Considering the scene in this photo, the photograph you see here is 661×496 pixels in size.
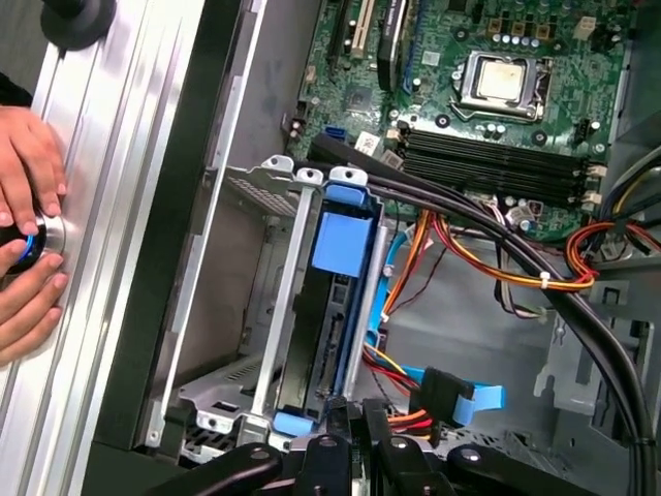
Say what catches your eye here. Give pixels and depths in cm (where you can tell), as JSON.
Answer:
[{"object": "disk", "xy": [333, 331], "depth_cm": 19.0}, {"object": "blue flat cable", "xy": [490, 398]}]

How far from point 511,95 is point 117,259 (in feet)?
1.225

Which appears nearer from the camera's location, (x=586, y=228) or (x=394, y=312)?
(x=586, y=228)

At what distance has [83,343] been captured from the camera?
14.83 inches

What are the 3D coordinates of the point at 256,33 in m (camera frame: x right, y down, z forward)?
(-0.035, -0.104, 0.193)

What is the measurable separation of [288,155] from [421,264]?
0.474ft

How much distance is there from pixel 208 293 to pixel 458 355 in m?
0.203

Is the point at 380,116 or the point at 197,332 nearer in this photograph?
the point at 197,332

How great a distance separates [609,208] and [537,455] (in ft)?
0.622

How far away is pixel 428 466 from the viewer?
9.2cm

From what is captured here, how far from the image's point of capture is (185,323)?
0.185 metres

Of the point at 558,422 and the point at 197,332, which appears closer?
the point at 197,332

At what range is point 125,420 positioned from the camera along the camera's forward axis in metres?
0.177

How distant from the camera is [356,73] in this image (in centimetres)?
34.5

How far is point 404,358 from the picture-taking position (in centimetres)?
33.5

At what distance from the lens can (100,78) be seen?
15.75 inches

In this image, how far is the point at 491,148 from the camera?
0.320m

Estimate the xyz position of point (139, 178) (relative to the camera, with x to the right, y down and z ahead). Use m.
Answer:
(-0.182, -0.071, 0.386)
